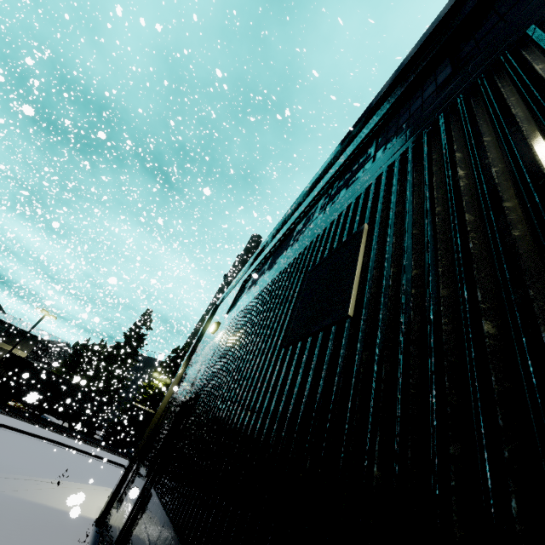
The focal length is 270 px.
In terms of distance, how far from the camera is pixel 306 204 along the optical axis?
610cm

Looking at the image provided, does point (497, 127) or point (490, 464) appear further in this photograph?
point (497, 127)

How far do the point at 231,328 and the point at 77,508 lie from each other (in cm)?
445

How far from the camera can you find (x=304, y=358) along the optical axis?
221 centimetres

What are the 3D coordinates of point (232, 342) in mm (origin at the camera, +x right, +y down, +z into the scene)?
(-745, 1322, 5129)

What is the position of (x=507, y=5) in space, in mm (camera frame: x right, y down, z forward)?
(2336, -2648, 2703)

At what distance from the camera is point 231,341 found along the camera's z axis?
5.32 metres

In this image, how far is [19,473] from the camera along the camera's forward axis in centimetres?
1041

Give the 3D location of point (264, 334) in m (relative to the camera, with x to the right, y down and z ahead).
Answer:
(-0.11, 0.81, 3.58)

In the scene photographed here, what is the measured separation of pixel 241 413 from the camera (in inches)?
110

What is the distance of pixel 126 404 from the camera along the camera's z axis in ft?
130

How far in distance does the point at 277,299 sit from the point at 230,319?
3377 mm

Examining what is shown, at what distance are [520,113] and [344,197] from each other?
2.24 metres

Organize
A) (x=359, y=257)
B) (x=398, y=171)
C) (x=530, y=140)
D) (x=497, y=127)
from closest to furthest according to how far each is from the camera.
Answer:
(x=530, y=140)
(x=497, y=127)
(x=359, y=257)
(x=398, y=171)

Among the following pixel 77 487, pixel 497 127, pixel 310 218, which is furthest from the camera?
pixel 77 487

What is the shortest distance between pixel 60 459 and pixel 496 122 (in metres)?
23.4

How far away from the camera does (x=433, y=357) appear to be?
1154 mm

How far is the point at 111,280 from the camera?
6.08 metres

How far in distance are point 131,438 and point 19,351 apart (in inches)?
726

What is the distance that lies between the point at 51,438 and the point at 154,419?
58.1ft

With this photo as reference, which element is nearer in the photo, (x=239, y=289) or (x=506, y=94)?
(x=506, y=94)

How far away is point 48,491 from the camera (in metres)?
8.79

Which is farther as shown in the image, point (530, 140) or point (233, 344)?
point (233, 344)
